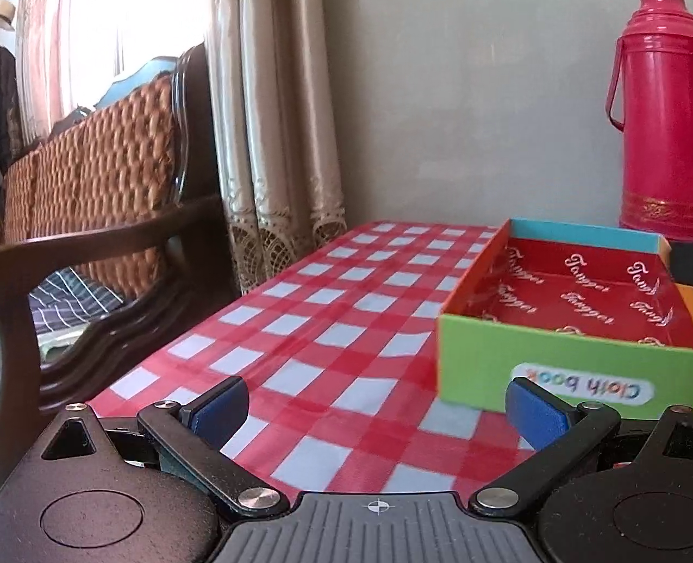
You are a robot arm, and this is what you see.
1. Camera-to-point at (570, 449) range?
7.0 centimetres
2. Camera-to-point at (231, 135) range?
61.7 centimetres
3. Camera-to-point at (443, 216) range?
66.2 centimetres
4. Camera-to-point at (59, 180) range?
101.7 centimetres
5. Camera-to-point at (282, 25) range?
57.9 centimetres
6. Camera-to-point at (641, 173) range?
38.4 centimetres
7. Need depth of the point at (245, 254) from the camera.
68.4 centimetres
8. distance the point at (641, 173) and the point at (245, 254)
61.4 centimetres
